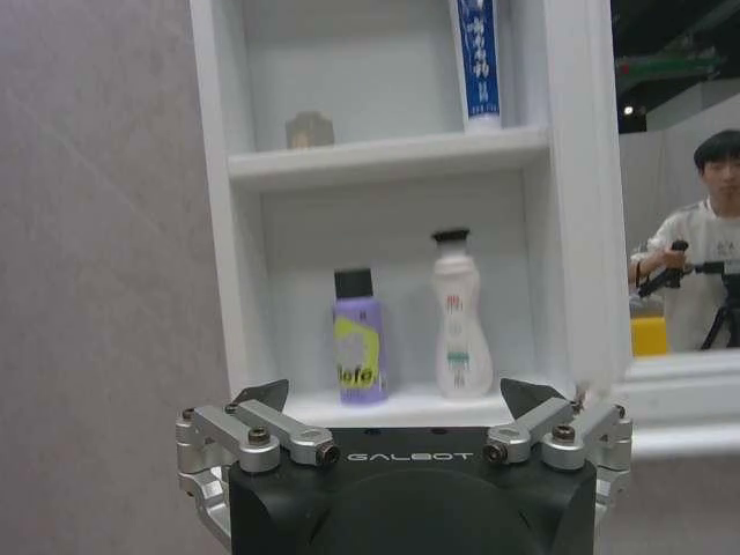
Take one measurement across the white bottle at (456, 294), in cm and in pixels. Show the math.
True size ≈ 13.6 cm
Edges: (450, 229), (467, 397)
Apparent size = √((467 − 450)² + (397 − 229)²) = 169 px
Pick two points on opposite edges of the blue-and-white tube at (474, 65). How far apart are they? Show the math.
True size ≈ 3.4 cm
Edges: (458, 66), (497, 65)
Apparent size = √((497 − 458)² + (66 − 65)²) = 39 px
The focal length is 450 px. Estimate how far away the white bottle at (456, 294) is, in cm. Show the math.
Depth = focal length × true size / apparent size = 450 × 13.6 / 169 = 36.2 cm
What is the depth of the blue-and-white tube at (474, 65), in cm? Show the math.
Depth = focal length × true size / apparent size = 450 × 3.4 / 39 = 39.2 cm
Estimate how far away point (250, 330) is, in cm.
37.7
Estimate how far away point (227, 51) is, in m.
0.391
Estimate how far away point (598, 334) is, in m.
0.324
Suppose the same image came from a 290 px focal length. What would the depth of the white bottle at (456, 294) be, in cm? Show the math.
Depth = focal length × true size / apparent size = 290 × 13.6 / 169 = 23.3 cm
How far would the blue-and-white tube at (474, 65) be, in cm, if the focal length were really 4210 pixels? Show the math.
Depth = focal length × true size / apparent size = 4210 × 3.4 / 39 = 367.0 cm
